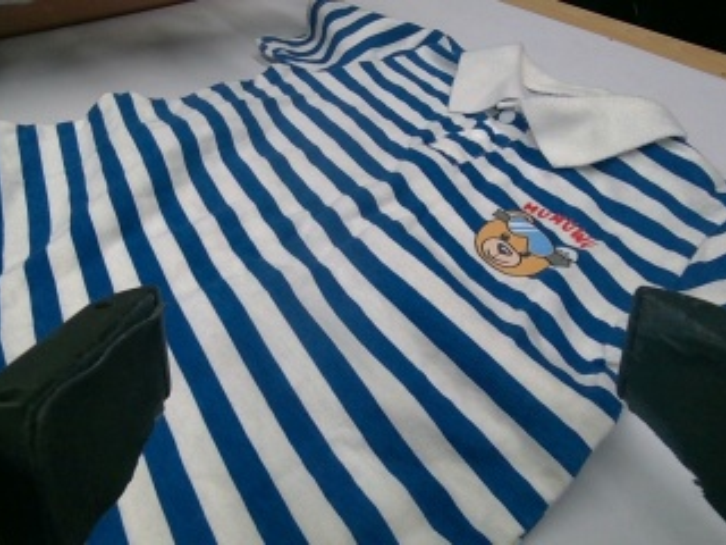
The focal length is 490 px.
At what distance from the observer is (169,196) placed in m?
0.22

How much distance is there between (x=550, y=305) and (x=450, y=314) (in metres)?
0.04

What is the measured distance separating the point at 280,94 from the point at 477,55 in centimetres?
12.4

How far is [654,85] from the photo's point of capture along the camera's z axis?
1.018 ft

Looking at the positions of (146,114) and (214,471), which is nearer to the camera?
(214,471)

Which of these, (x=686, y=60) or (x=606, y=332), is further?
(x=686, y=60)

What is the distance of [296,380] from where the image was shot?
0.15 metres

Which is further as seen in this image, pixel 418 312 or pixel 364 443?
pixel 418 312

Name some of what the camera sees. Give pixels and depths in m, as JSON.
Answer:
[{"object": "striped cloth", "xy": [323, 262], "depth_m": 0.193}]

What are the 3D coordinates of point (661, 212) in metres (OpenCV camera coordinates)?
(0.125, -0.025, 0.209)

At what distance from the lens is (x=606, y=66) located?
32.8 cm

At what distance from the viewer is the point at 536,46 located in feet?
1.16

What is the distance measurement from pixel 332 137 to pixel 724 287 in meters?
0.18

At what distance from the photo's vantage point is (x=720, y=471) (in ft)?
0.24

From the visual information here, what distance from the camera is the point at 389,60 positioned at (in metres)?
0.32

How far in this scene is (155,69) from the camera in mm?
327

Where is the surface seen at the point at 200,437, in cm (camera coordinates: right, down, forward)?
(-4.7, 4.8, 14.1)

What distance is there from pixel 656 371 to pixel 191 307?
14.5 centimetres
